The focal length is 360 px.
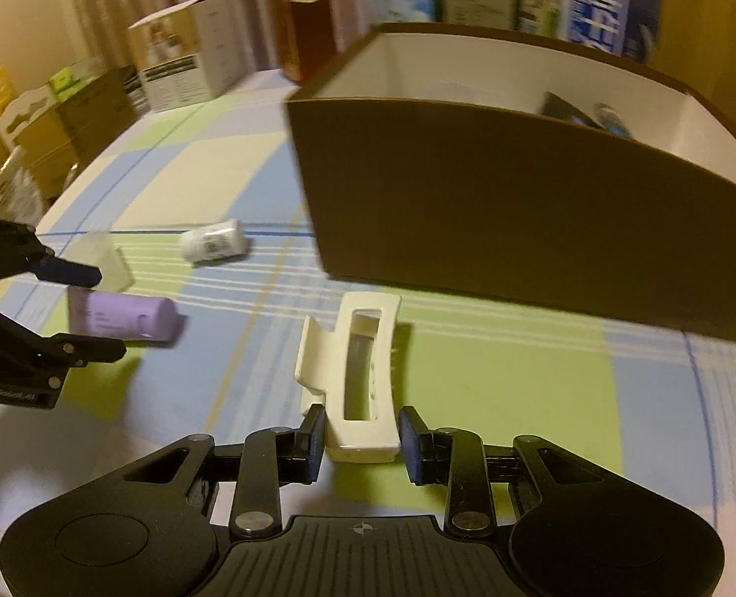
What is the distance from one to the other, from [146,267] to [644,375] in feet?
1.22

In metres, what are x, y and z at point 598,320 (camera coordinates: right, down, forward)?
(0.147, 0.011, 0.204)

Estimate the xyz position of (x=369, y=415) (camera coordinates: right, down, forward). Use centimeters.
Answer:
(0.1, 4.9, 15.2)

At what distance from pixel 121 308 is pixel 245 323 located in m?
0.09

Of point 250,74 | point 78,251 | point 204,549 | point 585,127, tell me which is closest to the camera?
point 204,549

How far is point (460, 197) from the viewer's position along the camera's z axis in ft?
0.56

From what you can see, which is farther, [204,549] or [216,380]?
[216,380]

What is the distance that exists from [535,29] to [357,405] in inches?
22.78

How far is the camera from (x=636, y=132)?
0.30m

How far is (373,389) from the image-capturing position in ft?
0.50

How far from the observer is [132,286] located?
0.26m

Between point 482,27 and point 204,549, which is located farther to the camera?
point 482,27

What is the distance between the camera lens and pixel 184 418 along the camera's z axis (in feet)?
0.60

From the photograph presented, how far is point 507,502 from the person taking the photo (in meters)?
0.14

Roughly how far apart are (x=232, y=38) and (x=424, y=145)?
60.4 centimetres

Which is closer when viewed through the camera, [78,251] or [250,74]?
[78,251]

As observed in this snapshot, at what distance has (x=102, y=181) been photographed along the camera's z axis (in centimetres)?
39.2

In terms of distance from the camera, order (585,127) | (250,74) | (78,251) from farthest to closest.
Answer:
(250,74)
(78,251)
(585,127)

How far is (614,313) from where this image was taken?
0.20 metres

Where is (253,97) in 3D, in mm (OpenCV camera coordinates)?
(-171, -311, 488)

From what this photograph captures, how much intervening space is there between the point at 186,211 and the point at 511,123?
290 mm

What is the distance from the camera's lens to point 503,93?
0.32 m

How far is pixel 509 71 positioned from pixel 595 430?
329 mm
